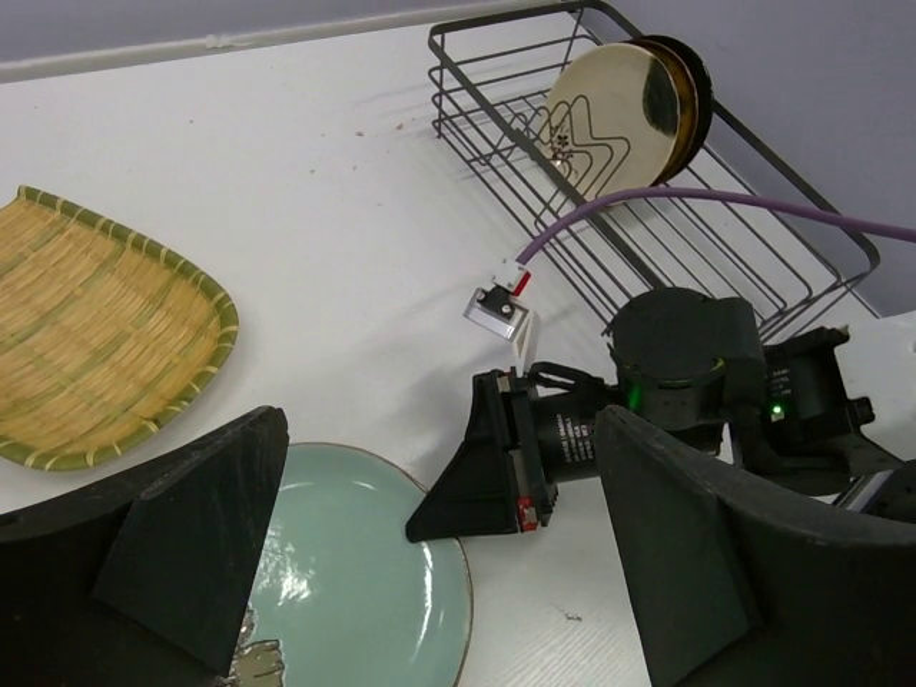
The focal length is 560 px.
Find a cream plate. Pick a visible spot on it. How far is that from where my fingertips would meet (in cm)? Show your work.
Where the fingertips would meet: at (439, 413), depth ≈ 14.9 cm
Cream plate: at (608, 132), depth ≈ 55.5 cm
Forward = object depth - fingertip depth = 55.5 - 14.9 = 40.6 cm
Right of the fingertips ≈ 15.2 cm
Down from the fingertips ≈ -23.5 cm
Distance = sqrt(forward^2 + right^2 + down^2) = sqrt(40.6^2 + 15.2^2 + (-23.5)^2) = 49.3 cm
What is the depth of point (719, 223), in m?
0.654
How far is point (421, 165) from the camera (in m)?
0.571
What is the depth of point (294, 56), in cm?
60.3
